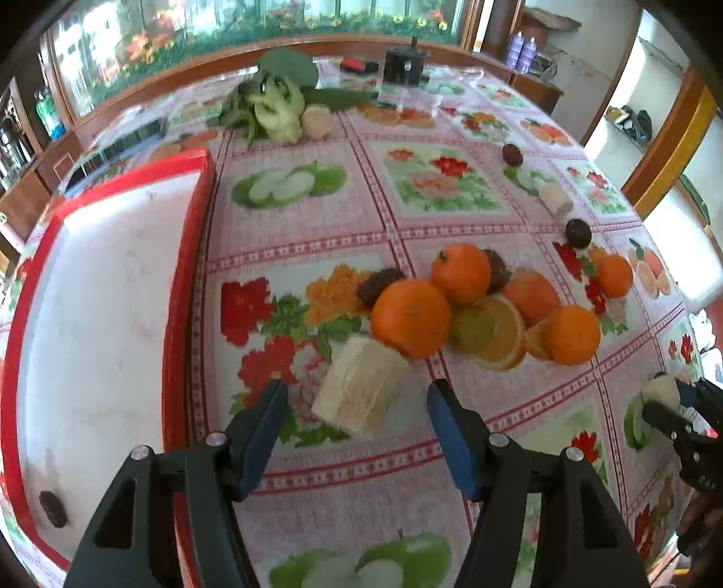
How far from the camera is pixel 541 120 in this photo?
0.293m

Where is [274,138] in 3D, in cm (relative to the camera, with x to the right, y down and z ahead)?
(-7.4, -15.3, 20.4)

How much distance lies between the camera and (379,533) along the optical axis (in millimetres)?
96

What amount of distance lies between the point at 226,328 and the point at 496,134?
0.354 m

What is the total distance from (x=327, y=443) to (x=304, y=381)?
3.1cm

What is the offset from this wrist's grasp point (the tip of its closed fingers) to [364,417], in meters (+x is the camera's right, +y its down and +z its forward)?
(0.003, 0.006, -0.028)

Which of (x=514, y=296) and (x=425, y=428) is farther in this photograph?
(x=514, y=296)

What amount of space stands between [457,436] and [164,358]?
115 mm

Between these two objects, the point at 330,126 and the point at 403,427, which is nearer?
the point at 403,427

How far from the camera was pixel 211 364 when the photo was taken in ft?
0.410

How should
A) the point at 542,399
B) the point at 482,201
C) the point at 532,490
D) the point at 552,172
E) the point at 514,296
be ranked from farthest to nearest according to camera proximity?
the point at 552,172, the point at 482,201, the point at 514,296, the point at 542,399, the point at 532,490

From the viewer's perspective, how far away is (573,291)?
0.163m

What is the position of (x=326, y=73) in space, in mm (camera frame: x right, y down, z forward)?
(-50, -378, 320)

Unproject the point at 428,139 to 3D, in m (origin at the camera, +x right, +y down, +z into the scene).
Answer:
(0.070, -0.168, 0.229)

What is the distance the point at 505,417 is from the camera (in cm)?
12.3

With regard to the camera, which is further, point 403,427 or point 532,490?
point 403,427

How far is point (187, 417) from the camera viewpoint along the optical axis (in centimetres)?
11.2

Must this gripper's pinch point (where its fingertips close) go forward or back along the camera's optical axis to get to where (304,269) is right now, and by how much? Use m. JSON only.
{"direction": "forward", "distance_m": 0.022}

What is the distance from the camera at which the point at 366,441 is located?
4.55 inches

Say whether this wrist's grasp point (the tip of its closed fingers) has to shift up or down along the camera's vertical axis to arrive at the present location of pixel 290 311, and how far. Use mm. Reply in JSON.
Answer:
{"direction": "up", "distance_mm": 35}

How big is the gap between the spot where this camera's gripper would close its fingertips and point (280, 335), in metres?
0.044

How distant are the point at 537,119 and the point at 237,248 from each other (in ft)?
1.554

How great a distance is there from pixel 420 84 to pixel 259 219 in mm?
371

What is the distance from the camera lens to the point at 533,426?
12.1 cm

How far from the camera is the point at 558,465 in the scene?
61mm

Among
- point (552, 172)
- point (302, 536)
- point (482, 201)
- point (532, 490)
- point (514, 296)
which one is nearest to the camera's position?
point (532, 490)

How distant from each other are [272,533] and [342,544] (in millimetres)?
32
